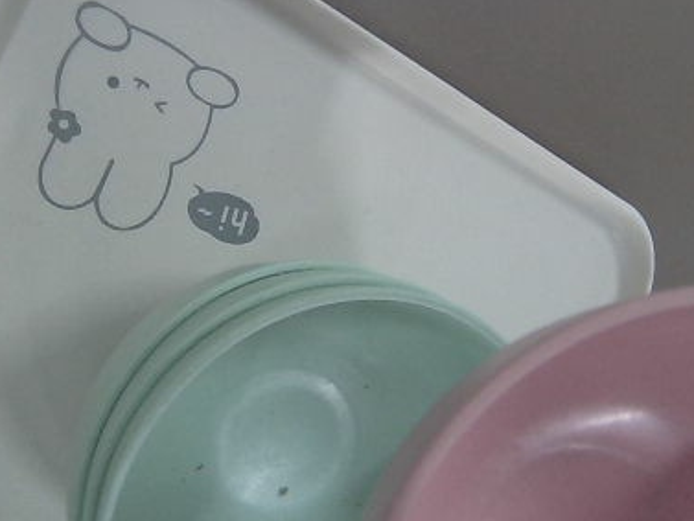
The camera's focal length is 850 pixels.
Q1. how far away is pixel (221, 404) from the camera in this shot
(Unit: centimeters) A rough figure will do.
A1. approx. 27 centimeters

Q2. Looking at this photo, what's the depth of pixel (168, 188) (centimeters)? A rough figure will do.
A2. approx. 28 centimeters

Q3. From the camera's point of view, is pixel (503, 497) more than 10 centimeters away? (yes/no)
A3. yes

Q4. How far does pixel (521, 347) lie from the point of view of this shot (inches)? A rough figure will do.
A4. approx. 7 inches

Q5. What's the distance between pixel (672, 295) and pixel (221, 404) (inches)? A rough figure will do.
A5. approx. 5 inches

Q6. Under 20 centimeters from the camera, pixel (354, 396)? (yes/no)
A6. no

